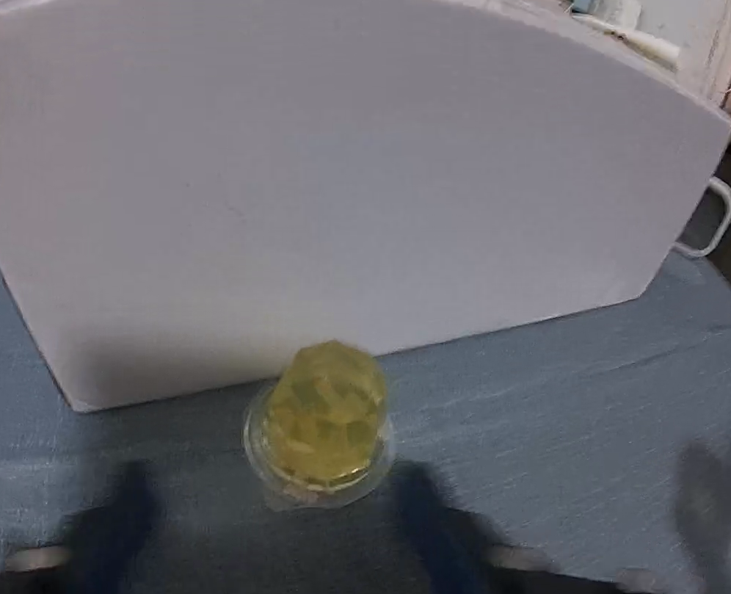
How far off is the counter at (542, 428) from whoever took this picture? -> 15.3 centimetres
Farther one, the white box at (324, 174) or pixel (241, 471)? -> pixel (241, 471)
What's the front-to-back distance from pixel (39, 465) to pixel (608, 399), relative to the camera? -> 6.9 centimetres
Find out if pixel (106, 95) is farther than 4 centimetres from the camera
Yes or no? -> yes
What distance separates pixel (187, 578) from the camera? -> 9.3 centimetres
